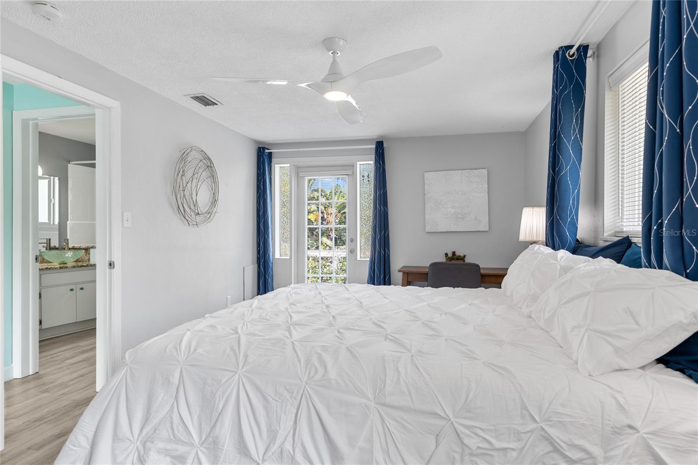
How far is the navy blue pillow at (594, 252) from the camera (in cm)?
208.6
